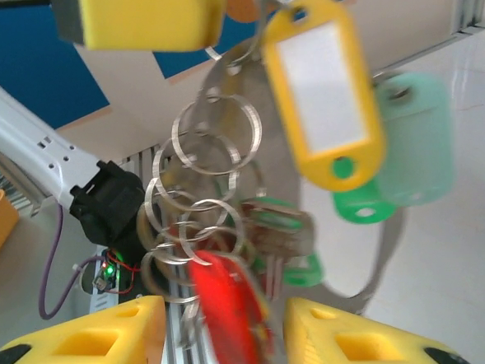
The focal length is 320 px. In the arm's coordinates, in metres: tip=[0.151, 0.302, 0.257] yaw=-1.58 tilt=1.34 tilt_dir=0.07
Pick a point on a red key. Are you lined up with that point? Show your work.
Red key: pixel (217, 287)
Where the gripper would land if lowered vertically: (224, 311)
Offset right in the image ≈ 0.002 m
Offset up in the image ≈ 0.001 m
Image right, in the arm's axes = (cos(yaw), sin(yaw)) = (cos(-1.58), sin(-1.58)) = (-0.009, -1.000)
Image up, in the arm's axes = (-sin(yaw), cos(yaw)) = (1.000, -0.009)
Move = offset right × image right + offset up × image up = 0.002 × (-0.009, -1.000) + 0.001 × (1.000, -0.009) = (0.001, -0.002) m
New position = tip + move = (0.151, 0.302) + (0.001, -0.002) = (0.152, 0.300) m
Distance to move = √(0.001² + (-0.002)²) = 0.002 m
Lined up (within 0.02 m)? 0.002 < 0.02, so yes
